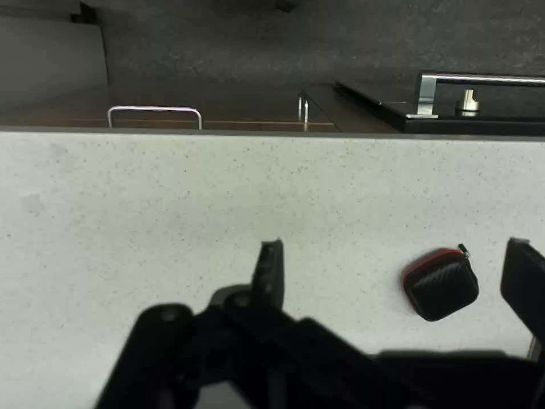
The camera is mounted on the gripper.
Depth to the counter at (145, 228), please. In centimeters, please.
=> 41.6 cm
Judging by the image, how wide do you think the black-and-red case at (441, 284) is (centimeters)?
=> 7.6 cm
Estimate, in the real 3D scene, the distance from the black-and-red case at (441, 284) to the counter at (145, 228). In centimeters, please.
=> 31.4 cm
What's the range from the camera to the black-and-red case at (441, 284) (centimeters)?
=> 44.8 cm
